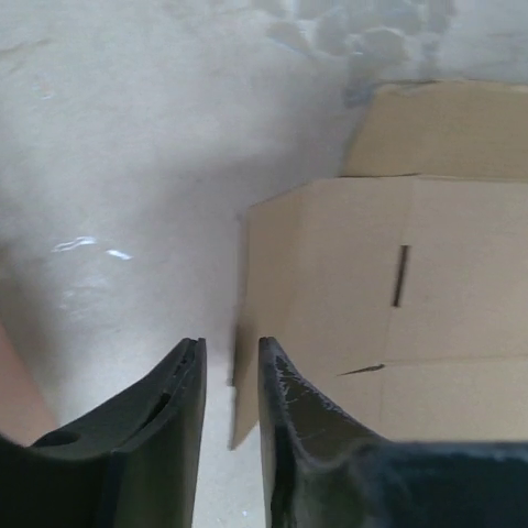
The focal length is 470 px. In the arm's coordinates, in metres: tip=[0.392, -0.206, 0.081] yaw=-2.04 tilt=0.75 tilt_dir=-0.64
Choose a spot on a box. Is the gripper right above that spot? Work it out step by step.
Box: at (480, 288)
Going straight down, the gripper lands at: (214, 310)
Gap right in the picture ≈ 0.127 m
Gap up in the picture ≈ 0.009 m
Picture right, in the arm's axes = (cos(yaw), sin(yaw)) = (cos(-2.04), sin(-2.04)) = (-0.452, -0.892)
Picture up, in the arm's axes = (-sin(yaw), cos(yaw)) = (0.892, -0.452)
Move = gap right · picture right + gap up · picture up = 0.127 · (-0.452, -0.892) + 0.009 · (0.892, -0.452) = (-0.049, -0.117) m
Target = tip + move = (0.392, -0.206) + (-0.049, -0.117) = (0.343, -0.323) m
Distance to move = √((-0.049)² + (-0.117)²) = 0.127 m
Lined up (within 0.02 m)? 0.127 ≥ 0.02, so no
